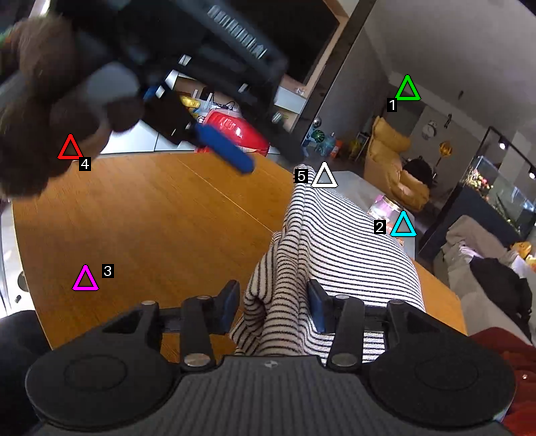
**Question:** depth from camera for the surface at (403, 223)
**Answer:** Its depth is about 121 cm.

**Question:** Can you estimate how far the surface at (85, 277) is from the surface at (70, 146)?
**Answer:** ~11 cm

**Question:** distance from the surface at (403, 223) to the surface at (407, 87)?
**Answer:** Estimated: 529 cm.

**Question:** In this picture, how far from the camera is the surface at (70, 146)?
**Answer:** About 9 cm from the camera.

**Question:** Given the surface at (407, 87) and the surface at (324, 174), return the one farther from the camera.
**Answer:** That would be the surface at (407, 87).

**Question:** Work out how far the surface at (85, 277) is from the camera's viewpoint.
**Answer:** The camera is 15 cm from the surface at (85, 277).

